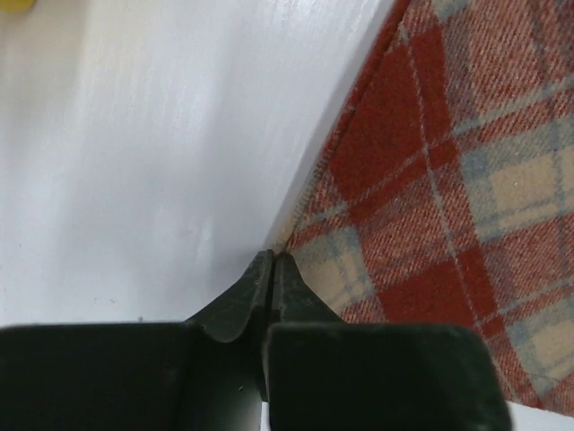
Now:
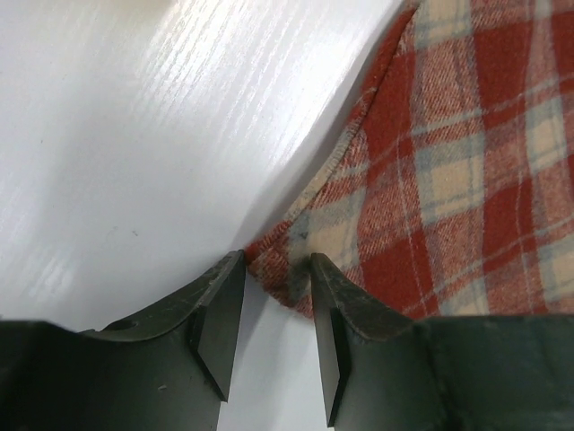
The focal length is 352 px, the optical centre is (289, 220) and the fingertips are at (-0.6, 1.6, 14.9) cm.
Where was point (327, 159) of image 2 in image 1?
[294, 206]
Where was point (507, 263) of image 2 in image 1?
out of view
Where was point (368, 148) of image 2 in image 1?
[338, 189]
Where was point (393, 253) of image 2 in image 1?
[426, 279]
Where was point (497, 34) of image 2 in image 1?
out of view
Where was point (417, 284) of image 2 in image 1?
[469, 307]
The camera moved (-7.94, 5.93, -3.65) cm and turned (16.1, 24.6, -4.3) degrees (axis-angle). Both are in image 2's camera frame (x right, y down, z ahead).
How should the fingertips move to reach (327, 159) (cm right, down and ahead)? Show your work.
Same point in image 1: (294, 206)
Lens distortion: small
With the camera's turn undone = (294, 206) rotated by (-16.1, -24.6, 4.3) degrees = (128, 306)
Disparity in x = 128 − 327 = -199 px
Pixels from centre = 128 − 289 = -161 px
Depth = (focal length × move right − pixels from centre × move ahead) / disparity = (352 × (-7.94) − (-161) × (-3.65)) / (-199) = (-2794.88 − 587.65) / (-199) = -3382.53 / (-199) = 17.0 cm
Right of the camera = (x − centre x) × depth / focal length = (327 − 289) × 17.0 / 352 = 1.8 cm
Down from the camera = (y − centre y) × depth / focal length = (159 − 220) × 17.0 / 352 = -2.9 cm
From the fingertips = (right, down, depth) − fingertips = (1.8, -2.9, 17.0) − (-0.6, 1.6, 14.9) = (2.4, -4.5, 2.1) cm
Between the fingers? no
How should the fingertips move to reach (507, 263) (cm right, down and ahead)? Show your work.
Same point in image 1: out of view, so can't triangulate
Estimated depth ≈ 23.3 cm
Right of the camera ≈ 14.6 cm
Down from the camera ≈ 2.9 cm
From the fingertips = (right, down, depth) − fingertips = (14.6, 2.9, 23.3) − (-0.6, 1.6, 14.9) = (15.2, 1.3, 8.4) cm
Between the fingers? no
